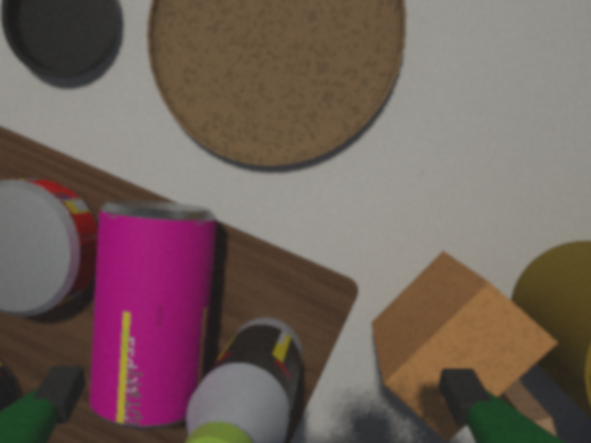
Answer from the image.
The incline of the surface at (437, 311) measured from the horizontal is 90 degrees.
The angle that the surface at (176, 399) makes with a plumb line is 41 degrees.
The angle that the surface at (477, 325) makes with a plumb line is 90 degrees.
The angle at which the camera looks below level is 83 degrees.
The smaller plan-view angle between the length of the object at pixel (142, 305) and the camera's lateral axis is 84 degrees.
